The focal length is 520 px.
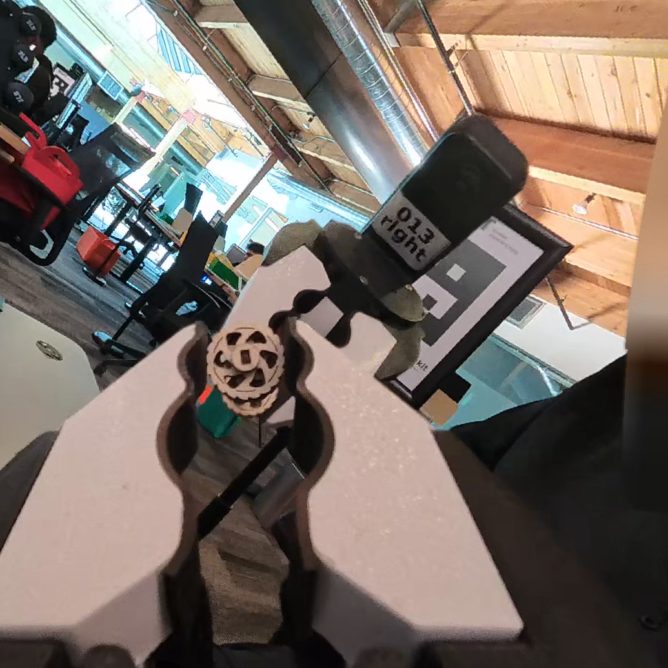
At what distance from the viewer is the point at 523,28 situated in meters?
3.527

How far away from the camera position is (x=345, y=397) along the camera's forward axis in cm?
10.3

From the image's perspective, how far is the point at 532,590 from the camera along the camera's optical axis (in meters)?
0.069

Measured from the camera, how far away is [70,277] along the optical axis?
387.5 cm

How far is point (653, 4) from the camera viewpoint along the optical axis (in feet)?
10.074

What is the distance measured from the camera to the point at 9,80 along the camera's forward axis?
146.3 cm

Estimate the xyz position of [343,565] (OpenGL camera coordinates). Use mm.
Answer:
(0, -32, -68)

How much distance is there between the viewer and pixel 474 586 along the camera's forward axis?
0.068 metres

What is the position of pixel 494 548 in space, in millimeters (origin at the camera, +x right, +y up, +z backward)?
(21, -31, -75)

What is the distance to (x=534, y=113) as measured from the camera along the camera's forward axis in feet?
14.783

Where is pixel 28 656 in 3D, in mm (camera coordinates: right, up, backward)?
(-35, -37, -51)

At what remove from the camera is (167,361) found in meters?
0.108
